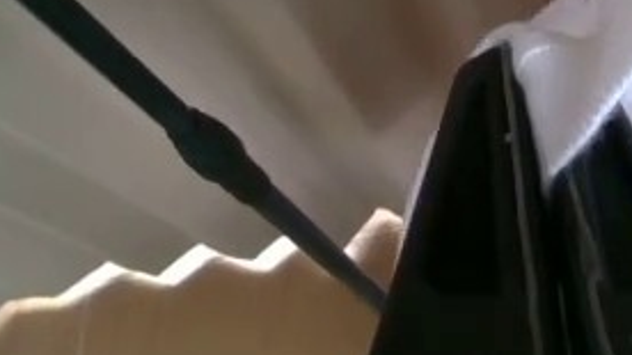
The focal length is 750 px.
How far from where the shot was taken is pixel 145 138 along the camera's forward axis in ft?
3.41

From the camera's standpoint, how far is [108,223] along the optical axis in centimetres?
128.8

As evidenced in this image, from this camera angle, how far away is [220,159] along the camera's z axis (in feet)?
1.66

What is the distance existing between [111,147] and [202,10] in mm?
320

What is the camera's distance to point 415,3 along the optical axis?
0.81 meters

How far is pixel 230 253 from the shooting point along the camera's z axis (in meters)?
1.46

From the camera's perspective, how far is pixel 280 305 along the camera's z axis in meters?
1.43

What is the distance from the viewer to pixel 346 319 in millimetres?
1357

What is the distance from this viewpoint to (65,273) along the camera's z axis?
1.46 meters

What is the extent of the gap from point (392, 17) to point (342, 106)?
0.637 feet

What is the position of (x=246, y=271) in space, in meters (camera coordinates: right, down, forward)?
(-0.123, 0.175, 1.496)

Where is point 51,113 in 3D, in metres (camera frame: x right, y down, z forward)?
(-0.312, -0.081, 0.978)

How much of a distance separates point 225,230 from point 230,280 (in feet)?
0.60

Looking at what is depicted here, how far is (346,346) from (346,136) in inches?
17.02

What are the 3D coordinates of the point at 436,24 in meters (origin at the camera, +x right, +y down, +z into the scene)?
(0.139, -0.177, 0.844)

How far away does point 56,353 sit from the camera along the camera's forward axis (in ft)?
5.20
